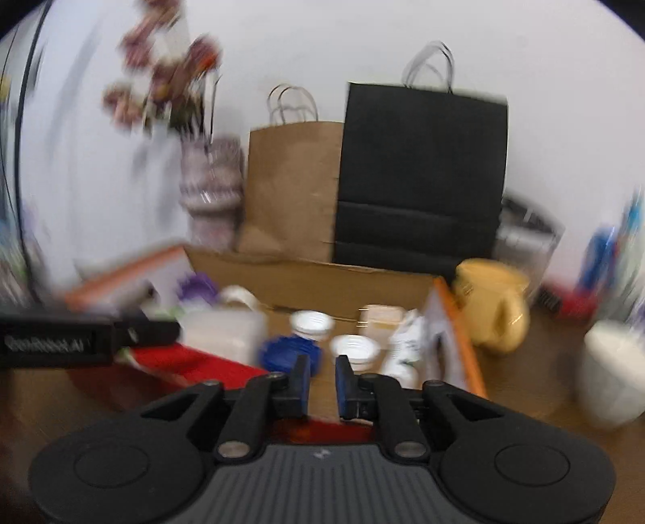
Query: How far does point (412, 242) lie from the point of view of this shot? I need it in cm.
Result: about 43.6 cm
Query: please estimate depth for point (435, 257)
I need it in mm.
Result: about 431 mm
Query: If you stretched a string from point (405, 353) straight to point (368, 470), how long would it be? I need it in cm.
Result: about 20.9 cm
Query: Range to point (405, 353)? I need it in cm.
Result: about 24.7 cm
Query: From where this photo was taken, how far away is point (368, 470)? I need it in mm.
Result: about 49 mm
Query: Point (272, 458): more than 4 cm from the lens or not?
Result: yes
